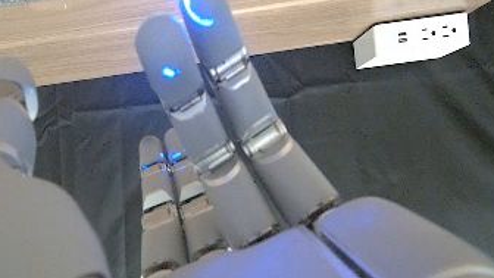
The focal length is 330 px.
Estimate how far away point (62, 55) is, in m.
0.440
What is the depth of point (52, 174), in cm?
56.0
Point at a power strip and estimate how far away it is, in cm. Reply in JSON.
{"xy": [419, 38], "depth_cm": 47.8}
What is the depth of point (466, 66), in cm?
51.9
